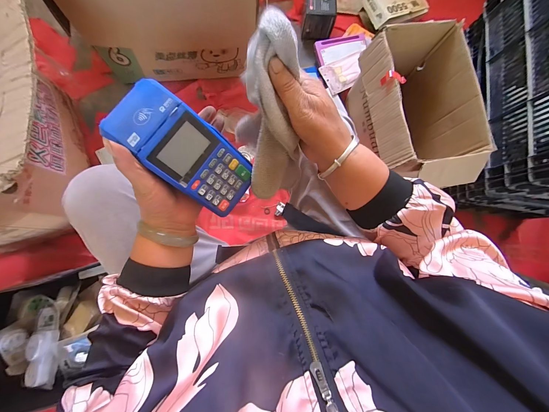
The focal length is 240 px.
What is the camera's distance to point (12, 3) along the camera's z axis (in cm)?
43.7

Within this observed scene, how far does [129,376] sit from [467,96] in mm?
899

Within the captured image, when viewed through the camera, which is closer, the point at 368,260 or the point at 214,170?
the point at 368,260

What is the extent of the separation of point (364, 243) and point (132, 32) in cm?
81.5

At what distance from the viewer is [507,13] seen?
688 mm

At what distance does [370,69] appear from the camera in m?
0.67

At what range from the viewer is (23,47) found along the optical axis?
439 mm

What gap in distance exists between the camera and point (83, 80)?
86.2cm

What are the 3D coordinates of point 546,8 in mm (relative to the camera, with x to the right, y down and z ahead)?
(671, -486, 594)

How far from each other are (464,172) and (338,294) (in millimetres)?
639

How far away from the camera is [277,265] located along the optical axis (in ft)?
0.79

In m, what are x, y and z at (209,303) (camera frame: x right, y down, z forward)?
(-0.065, 0.098, 0.240)

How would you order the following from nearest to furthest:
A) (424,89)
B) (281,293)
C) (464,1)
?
(281,293)
(424,89)
(464,1)

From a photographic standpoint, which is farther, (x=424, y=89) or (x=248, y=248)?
(x=424, y=89)

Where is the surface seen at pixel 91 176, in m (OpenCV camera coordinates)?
(-0.252, -0.040, 0.330)

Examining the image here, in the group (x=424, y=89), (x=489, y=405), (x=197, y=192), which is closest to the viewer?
(x=489, y=405)

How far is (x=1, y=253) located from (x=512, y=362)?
3.917 feet

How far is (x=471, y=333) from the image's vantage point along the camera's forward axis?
148 millimetres

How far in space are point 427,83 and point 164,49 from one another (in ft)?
2.69

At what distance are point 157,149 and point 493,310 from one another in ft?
1.00

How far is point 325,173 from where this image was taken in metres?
0.28

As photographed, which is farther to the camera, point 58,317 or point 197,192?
point 58,317

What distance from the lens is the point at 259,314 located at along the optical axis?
22.5cm
